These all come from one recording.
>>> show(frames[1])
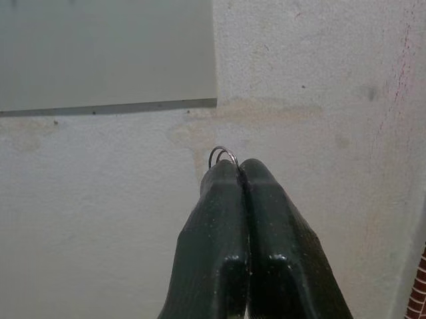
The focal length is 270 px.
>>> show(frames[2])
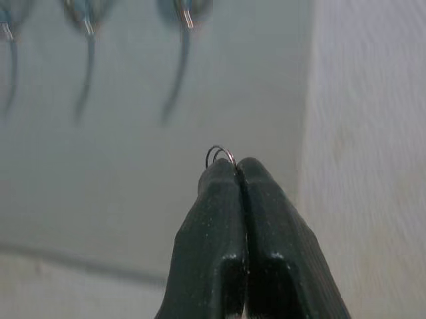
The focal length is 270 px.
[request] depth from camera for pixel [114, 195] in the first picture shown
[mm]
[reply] 362mm.
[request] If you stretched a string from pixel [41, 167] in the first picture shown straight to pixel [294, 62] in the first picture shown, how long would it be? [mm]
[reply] 338mm.
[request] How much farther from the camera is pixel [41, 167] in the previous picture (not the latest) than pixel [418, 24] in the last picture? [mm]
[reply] 241mm.
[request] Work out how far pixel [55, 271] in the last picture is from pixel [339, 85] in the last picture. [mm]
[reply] 207mm.
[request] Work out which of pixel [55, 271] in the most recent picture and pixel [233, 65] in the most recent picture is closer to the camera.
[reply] Pixel [233, 65] in the most recent picture.
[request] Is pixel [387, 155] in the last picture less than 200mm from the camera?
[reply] Yes.
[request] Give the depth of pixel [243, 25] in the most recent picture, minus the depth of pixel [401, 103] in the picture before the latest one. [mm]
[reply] -177mm.
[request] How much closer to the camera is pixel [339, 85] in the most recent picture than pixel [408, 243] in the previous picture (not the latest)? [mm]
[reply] 254mm.
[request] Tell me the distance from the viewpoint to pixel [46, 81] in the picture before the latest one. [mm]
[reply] 305mm.
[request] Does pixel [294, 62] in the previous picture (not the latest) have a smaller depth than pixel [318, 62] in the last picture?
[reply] No.
